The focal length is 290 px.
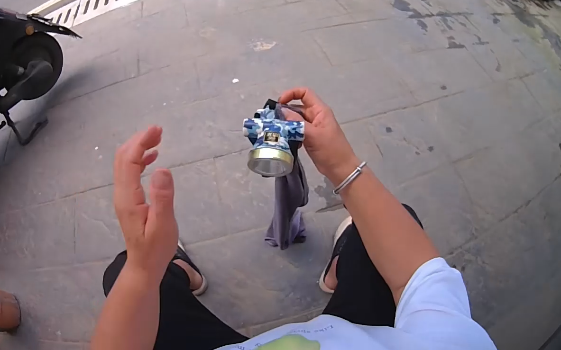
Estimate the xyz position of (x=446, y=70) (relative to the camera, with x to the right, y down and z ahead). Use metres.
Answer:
(0.855, -0.489, 1.226)

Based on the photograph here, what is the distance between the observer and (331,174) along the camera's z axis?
374 millimetres

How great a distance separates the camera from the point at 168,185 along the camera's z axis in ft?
0.75

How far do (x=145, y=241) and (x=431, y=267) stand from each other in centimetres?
33.9

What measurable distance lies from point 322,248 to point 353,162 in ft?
1.92

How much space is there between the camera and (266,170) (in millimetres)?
324

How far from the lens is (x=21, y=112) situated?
3.625 ft

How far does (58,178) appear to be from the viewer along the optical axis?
3.304ft

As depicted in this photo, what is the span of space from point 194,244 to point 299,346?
62.8 centimetres

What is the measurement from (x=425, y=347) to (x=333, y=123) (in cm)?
28.0

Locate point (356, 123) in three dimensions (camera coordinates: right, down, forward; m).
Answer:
(0.298, -0.193, 1.096)

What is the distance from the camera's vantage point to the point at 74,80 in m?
1.23

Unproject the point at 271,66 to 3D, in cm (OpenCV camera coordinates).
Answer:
(-2.9, -48.6, 125.3)

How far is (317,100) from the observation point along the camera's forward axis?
367 millimetres

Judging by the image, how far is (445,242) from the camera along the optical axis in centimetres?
87.1

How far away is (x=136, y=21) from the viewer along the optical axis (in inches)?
58.22

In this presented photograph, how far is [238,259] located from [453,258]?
0.73 m
